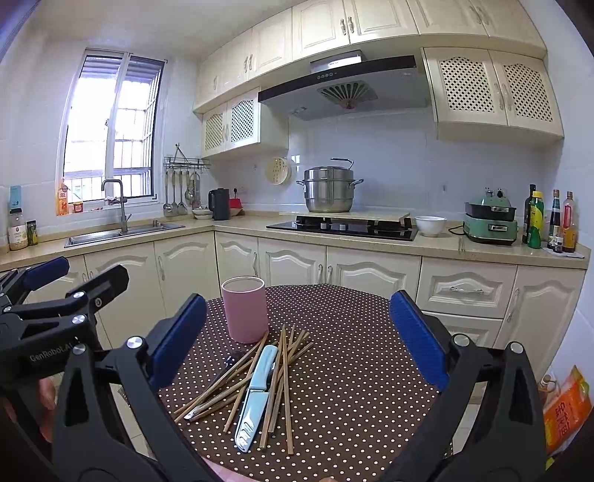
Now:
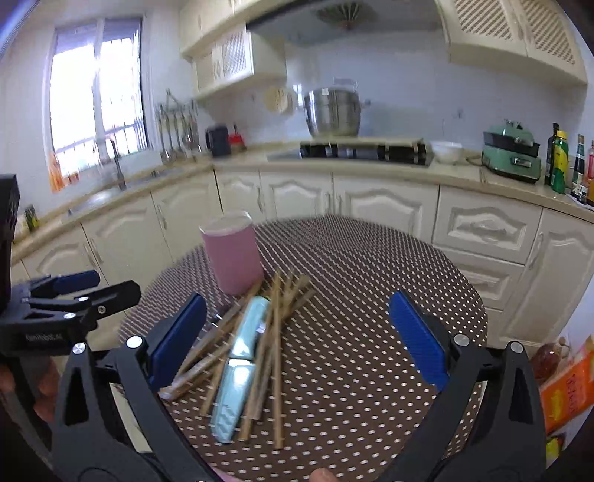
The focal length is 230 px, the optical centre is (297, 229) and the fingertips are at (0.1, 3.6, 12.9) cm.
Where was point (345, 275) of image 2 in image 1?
[339, 333]
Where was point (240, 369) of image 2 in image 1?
[256, 397]
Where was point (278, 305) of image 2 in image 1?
[285, 351]
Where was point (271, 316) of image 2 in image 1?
[280, 359]
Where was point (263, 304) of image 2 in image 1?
[273, 350]
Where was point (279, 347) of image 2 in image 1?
[287, 383]
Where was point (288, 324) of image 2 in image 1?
[293, 367]
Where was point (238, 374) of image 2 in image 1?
[255, 400]
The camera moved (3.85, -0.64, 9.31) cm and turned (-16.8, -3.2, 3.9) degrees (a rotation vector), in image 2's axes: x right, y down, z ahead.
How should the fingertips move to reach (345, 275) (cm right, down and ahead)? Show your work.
Same point in image 1: (339, 333)
Lens distortion: too large to triangulate
Depth by eye ≈ 38.2 cm
Right of the camera ≈ 8.2 cm
Down from the camera ≈ 8.0 cm
From the fingertips = (right, down, depth) − fingertips = (8.2, 8.0, 38.2) − (0.1, 3.6, 12.9) = (8.1, 4.4, 25.3) cm
Would closing now pinch that exact spot? no
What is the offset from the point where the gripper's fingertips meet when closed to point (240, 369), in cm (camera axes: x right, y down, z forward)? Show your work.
Same point in image 1: (256, 397)
Lens distortion: too large to triangulate
Depth by eye ≈ 22.7 cm
Right of the camera ≈ -6.8 cm
Down from the camera ≈ 16.6 cm
From the fingertips = (right, down, depth) − fingertips = (-6.8, 16.6, 22.7) − (0.1, 3.6, 12.9) = (-6.9, 13.0, 9.8) cm
Would closing now pinch that exact spot? no
